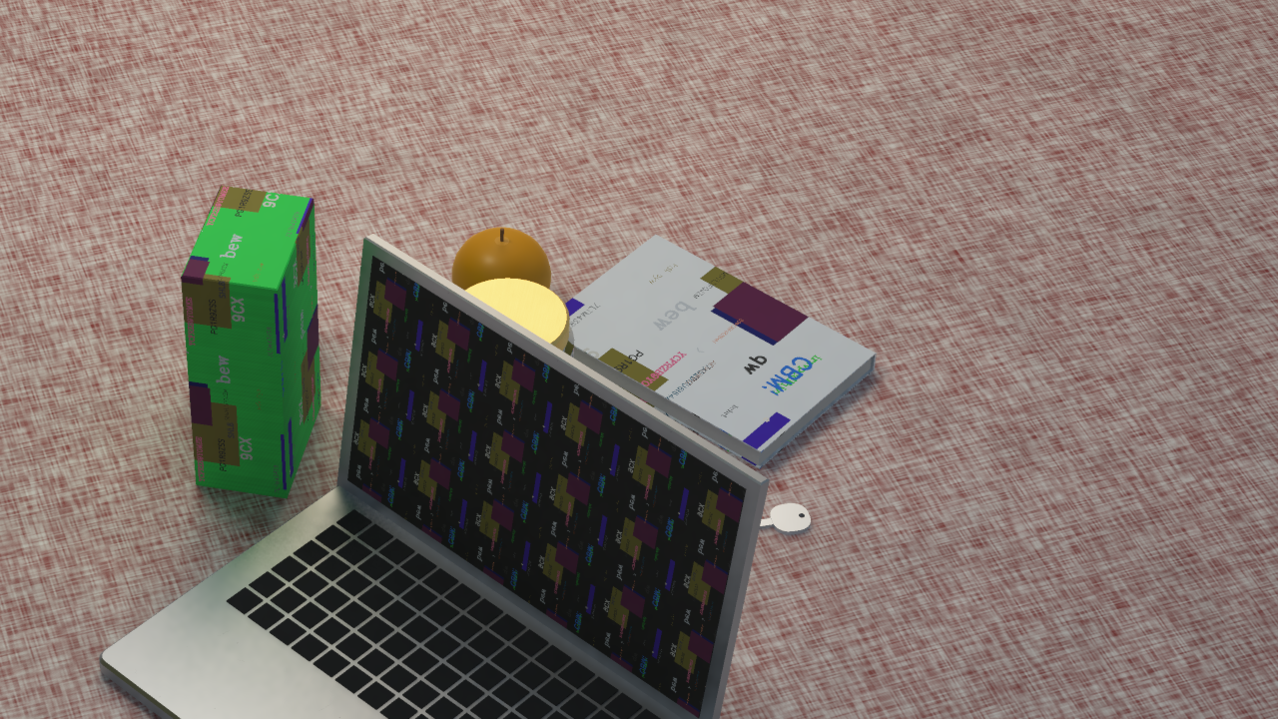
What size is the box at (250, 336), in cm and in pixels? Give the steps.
Physical size ≈ 19.9 cm
Opposite edges: (245, 189), (256, 493)
Apparent size = √((256 - 245)² + (493 - 189)²) = 304 px
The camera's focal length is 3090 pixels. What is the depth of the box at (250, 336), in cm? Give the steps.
Distance from the camera = focal length · physical size / apparent size = 3090 · 19.9 / 304 = 202.3 cm
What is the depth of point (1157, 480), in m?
2.04
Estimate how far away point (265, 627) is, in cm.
188.8
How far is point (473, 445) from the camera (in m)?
1.88
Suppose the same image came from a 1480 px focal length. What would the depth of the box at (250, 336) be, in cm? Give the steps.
Distance from the camera = focal length · physical size / apparent size = 1480 · 19.9 / 304 = 96.9 cm
